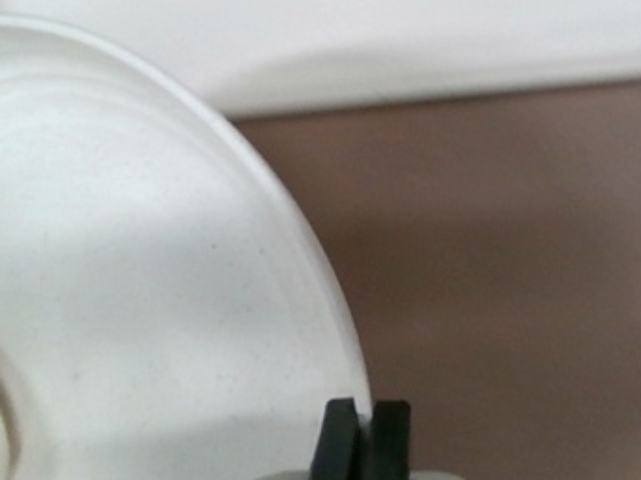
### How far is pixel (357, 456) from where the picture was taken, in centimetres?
Approx. 14.4 cm

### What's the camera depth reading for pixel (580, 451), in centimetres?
Approx. 23.8 cm

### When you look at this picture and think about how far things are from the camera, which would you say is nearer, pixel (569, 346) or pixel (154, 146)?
Pixel (154, 146)

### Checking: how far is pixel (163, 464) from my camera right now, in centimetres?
Approx. 19.8 cm

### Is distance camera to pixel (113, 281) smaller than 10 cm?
No

